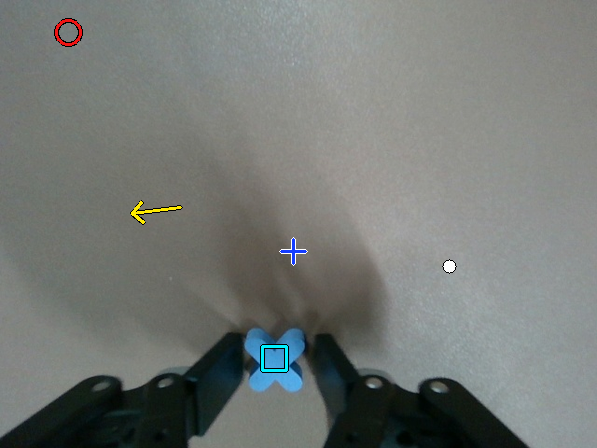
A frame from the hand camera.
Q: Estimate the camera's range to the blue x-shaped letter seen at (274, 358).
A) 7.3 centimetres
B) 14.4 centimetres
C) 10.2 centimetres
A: B) 14.4 centimetres
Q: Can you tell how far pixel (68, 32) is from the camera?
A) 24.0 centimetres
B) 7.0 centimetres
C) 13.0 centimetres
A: C) 13.0 centimetres
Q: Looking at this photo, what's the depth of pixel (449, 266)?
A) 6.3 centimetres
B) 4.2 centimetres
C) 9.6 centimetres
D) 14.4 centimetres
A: D) 14.4 centimetres
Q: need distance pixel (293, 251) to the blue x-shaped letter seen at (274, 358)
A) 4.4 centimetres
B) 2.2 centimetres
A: A) 4.4 centimetres
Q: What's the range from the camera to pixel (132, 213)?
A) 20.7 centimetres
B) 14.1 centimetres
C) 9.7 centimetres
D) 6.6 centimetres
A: B) 14.1 centimetres
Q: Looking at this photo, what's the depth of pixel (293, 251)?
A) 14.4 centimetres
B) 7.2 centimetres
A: A) 14.4 centimetres
